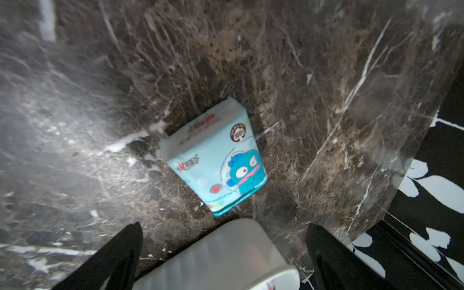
The breadth of the teal cartoon pack at (x=210, y=152) is about 4.9 centimeters.
In camera coordinates, the teal cartoon pack at (x=210, y=152) has a depth of 9.1 centimeters.
